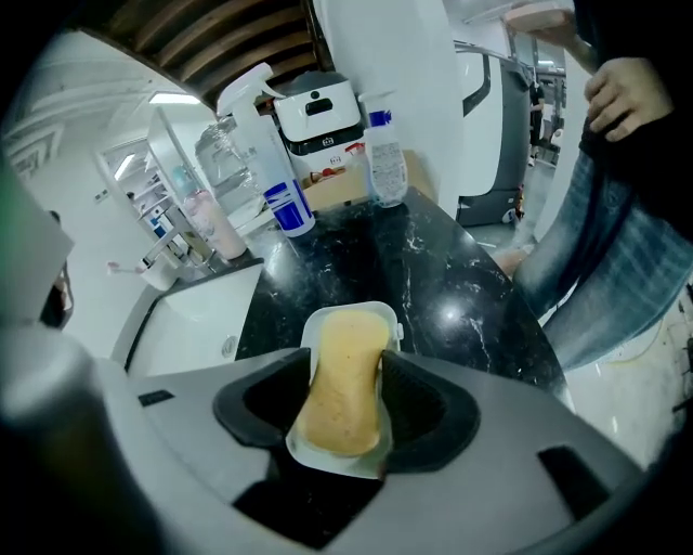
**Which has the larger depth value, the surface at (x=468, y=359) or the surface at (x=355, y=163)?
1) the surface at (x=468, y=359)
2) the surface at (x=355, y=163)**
2

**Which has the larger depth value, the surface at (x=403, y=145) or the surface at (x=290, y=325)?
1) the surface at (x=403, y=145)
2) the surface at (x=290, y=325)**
1

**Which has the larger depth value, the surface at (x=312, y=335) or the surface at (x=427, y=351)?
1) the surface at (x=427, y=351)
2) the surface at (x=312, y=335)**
2

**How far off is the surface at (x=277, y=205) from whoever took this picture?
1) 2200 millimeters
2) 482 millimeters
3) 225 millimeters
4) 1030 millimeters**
3

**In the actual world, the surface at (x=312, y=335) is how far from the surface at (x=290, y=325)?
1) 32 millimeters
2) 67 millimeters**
1

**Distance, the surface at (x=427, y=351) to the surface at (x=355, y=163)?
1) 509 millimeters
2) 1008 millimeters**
2

